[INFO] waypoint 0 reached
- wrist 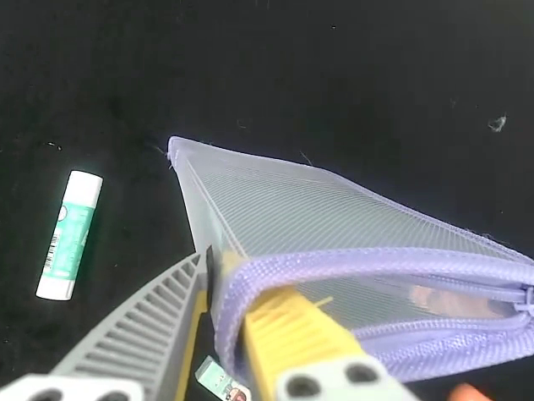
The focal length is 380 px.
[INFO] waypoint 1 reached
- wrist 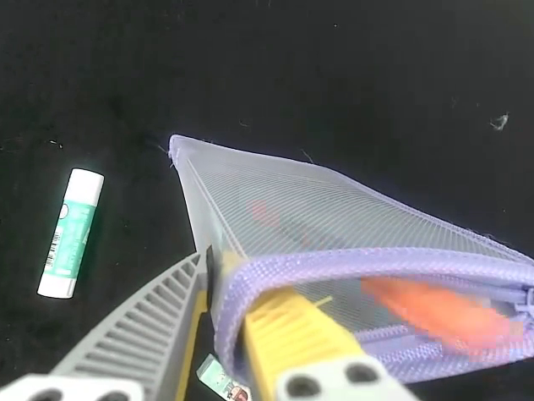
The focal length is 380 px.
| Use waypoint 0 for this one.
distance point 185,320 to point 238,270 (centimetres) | 1.9 |
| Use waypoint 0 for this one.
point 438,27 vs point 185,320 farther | point 438,27 |
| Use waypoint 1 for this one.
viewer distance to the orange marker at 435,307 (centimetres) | 13.2 |
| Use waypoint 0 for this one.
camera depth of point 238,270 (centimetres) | 10.4 |
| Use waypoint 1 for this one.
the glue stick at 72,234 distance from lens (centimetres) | 24.5 |
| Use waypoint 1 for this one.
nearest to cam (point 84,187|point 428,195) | point 84,187 |
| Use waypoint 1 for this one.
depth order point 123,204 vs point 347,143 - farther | point 347,143 |
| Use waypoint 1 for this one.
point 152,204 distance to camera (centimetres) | 27.2 |
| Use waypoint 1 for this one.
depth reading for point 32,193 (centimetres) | 25.1 |
